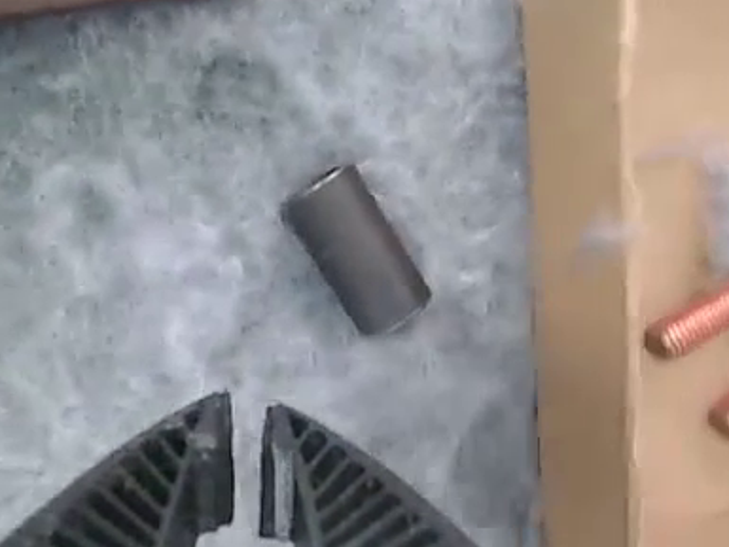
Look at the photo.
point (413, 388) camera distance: 18.7 centimeters
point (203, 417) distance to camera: 11.7 centimeters
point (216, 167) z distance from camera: 17.4 centimeters
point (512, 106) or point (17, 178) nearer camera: Point (17, 178)
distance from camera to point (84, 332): 16.4 centimeters
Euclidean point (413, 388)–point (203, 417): 7.8 centimeters
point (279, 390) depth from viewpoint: 17.7 centimeters
